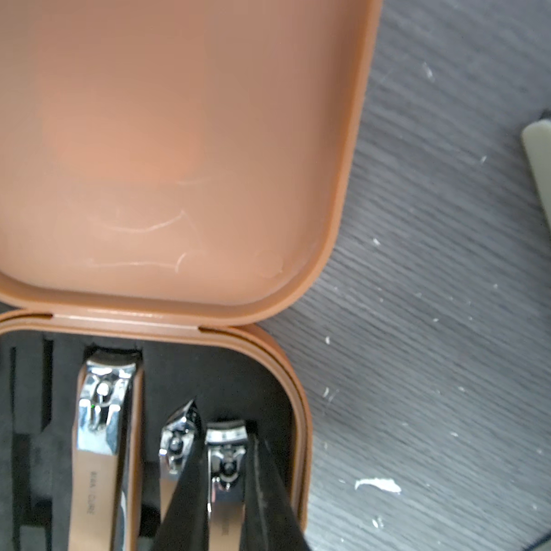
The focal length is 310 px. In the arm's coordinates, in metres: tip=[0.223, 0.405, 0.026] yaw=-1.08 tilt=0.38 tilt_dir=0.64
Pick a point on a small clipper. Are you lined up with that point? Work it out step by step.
Small clipper: at (227, 470)
Going straight down, the gripper lands at: (239, 453)
Offset right in the image ≈ -0.003 m
Offset up in the image ≈ 0.001 m
Image right, in the arm's axes = (cos(yaw), sin(yaw)) = (cos(-1.08), sin(-1.08)) = (0.471, -0.882)
Image up, in the arm's axes = (-sin(yaw), cos(yaw)) = (0.882, 0.471)
Move = offset right · image right + offset up · image up = -0.003 · (0.471, -0.882) + 0.001 · (0.882, 0.471) = (-0.001, 0.003) m
Goal = tip + move = (0.223, 0.405) + (-0.001, 0.003) = (0.222, 0.408) m
Distance to move = √((-0.001)² + 0.003²) = 0.003 m
Lined up (within 0.02 m)? 0.003 < 0.02, so yes
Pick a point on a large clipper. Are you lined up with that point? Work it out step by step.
Large clipper: at (103, 429)
Going straight down, the gripper lands at: (239, 453)
Offset right in the image ≈ -0.037 m
Offset up in the image ≈ 0.012 m
Image right, in the arm's axes = (cos(yaw), sin(yaw)) = (cos(-1.08), sin(-1.08)) = (0.471, -0.882)
Image up, in the arm's axes = (-sin(yaw), cos(yaw)) = (0.882, 0.471)
Move = offset right · image right + offset up · image up = -0.037 · (0.471, -0.882) + 0.012 · (0.882, 0.471) = (-0.007, 0.038) m
Goal = tip + move = (0.223, 0.405) + (-0.007, 0.038) = (0.216, 0.443) m
Distance to move = √((-0.007)² + 0.038²) = 0.039 m
Lined up (within 0.02 m)? 0.039 ≥ 0.02, so no
